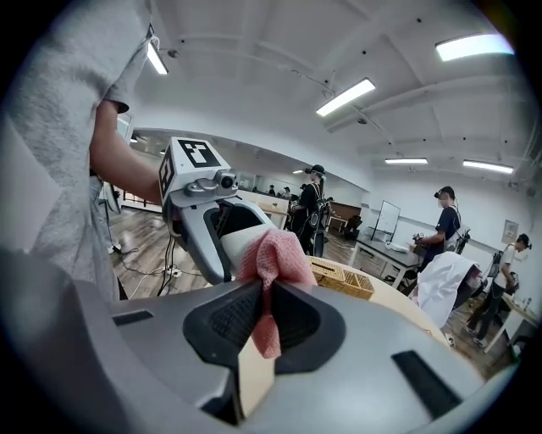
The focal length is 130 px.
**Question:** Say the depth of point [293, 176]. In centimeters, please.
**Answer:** Approx. 506.3 centimeters

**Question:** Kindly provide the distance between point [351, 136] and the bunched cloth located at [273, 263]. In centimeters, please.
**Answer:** Approx. 474.4 centimeters

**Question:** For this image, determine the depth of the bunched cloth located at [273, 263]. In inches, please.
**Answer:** Approx. 3.4 inches

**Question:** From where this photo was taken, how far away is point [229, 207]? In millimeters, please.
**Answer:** Approx. 183 millimeters

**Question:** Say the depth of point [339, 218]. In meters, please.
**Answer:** Approx. 5.031 meters

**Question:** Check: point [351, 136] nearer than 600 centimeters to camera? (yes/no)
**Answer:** Yes

